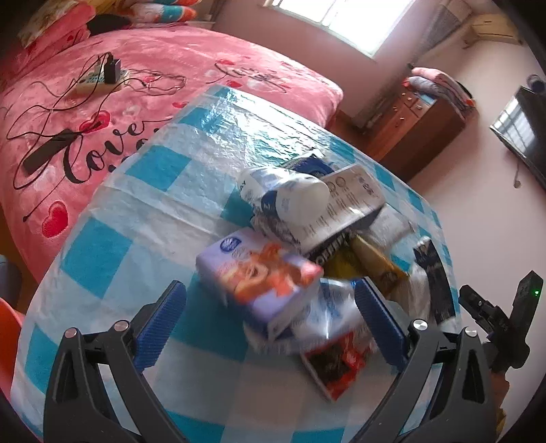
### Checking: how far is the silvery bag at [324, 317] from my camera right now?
Around 0.130 meters

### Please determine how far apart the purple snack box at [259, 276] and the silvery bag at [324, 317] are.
Around 0.055 meters

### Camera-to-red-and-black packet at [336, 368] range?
Around 0.134 meters

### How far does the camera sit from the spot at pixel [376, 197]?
Around 0.194 meters

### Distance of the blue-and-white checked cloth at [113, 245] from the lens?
Around 0.132 meters

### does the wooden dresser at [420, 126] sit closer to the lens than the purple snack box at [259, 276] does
No

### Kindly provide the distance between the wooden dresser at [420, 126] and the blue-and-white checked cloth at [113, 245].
Around 1.640 meters

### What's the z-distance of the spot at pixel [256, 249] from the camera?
Around 0.143 meters

